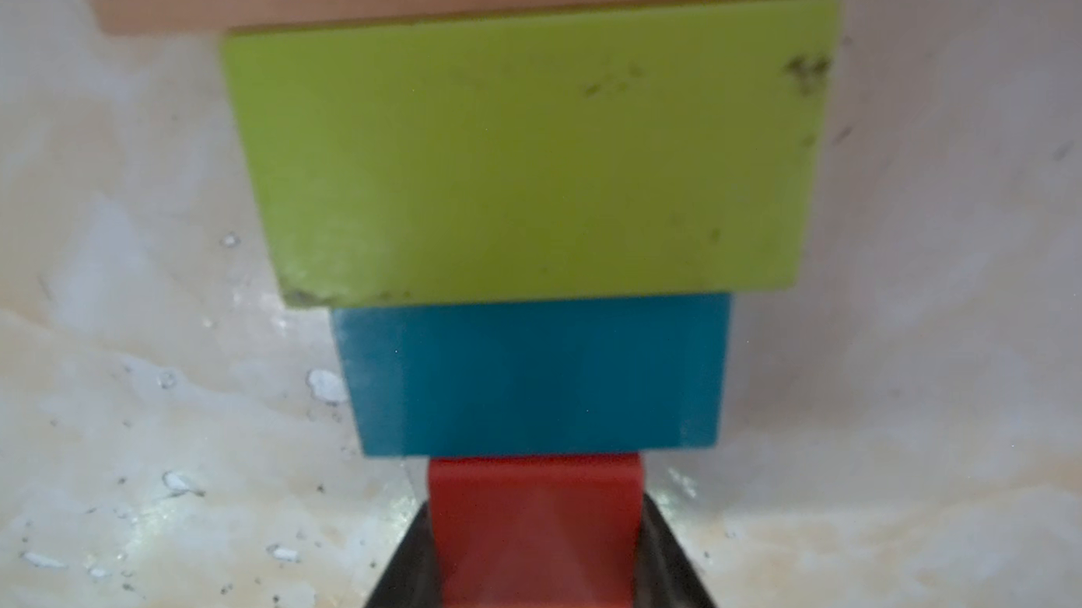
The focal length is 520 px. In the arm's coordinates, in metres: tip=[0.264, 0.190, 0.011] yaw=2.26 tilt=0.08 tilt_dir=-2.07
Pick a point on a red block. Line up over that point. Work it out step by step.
Red block: at (535, 546)
Where the gripper would land: (537, 529)
Error right in the picture ≈ 0.000 m
Error up in the picture ≈ 0.014 m, ignoring height (the point only appears below the landing spot because of the viewpoint)
Picture right, in the arm's axes = (cos(yaw), sin(yaw)) = (cos(2.26), sin(2.26)) = (-0.636, 0.772)
Picture up, in the arm's axes = (-sin(yaw), cos(yaw)) = (-0.772, -0.636)
Move = error right * picture right + error up * picture up = 0.000 * (-0.636, 0.772) + 0.014 * (-0.772, -0.636) = (-0.011, -0.009) m
Goal = tip + move = (0.264, 0.190) + (-0.011, -0.009) = (0.253, 0.181) m
Distance to move = sqrt((-0.011)^2 + (-0.009)^2) = 0.014 m
Lined up before moving (within 0.02 m)? 0.014 < 0.02, so yes
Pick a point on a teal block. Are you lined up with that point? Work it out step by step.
Teal block: at (532, 376)
Where the gripper would land: (537, 529)
Error right in the picture ≈ 0.000 m
Error up in the picture ≈ 0.042 m
Picture right, in the arm's axes = (cos(yaw), sin(yaw)) = (cos(2.26), sin(2.26)) = (-0.636, 0.772)
Picture up, in the arm's axes = (-sin(yaw), cos(yaw)) = (-0.772, -0.636)
Move = error right * picture right + error up * picture up = 0.000 * (-0.636, 0.772) + 0.042 * (-0.772, -0.636) = (-0.032, -0.027) m
Goal = tip + move = (0.264, 0.190) + (-0.032, -0.027) = (0.232, 0.163) m
Distance to move = sqrt((-0.032)^2 + (-0.027)^2) = 0.042 m
Lined up (within 0.02 m)? 0.042 >= 0.02, so no
